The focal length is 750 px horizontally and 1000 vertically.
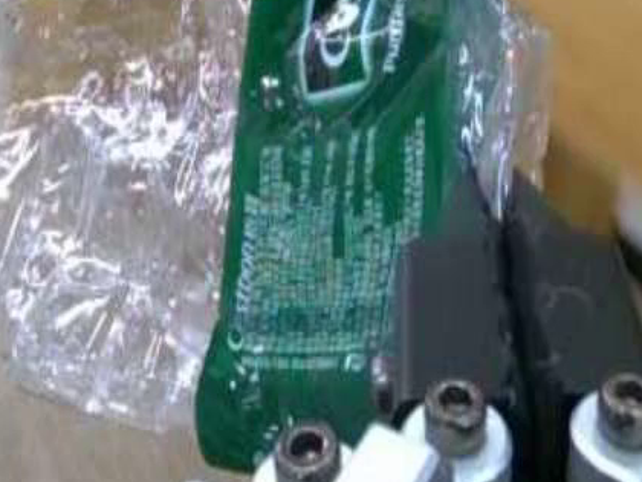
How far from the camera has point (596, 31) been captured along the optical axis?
371 mm

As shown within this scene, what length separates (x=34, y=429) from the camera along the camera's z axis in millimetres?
737

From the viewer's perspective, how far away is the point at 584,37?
37.8cm

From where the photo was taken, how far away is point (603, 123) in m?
0.377

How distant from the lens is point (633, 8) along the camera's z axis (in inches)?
13.93
